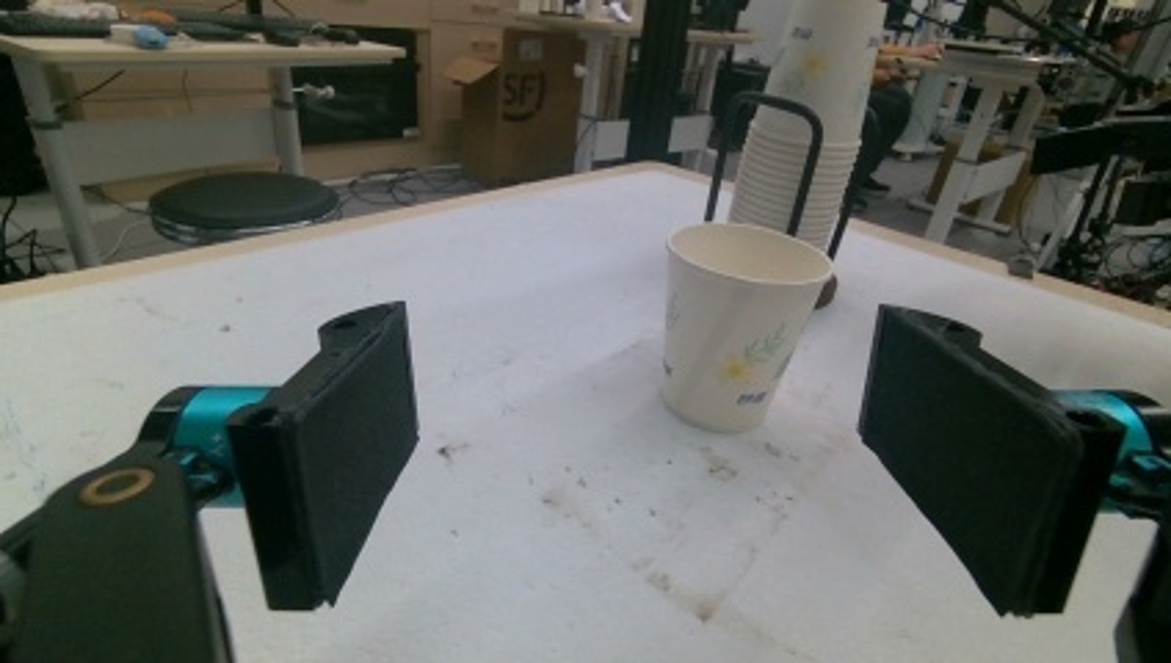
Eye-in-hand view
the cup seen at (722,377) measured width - 5.6 cm
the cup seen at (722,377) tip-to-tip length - 9.8 cm
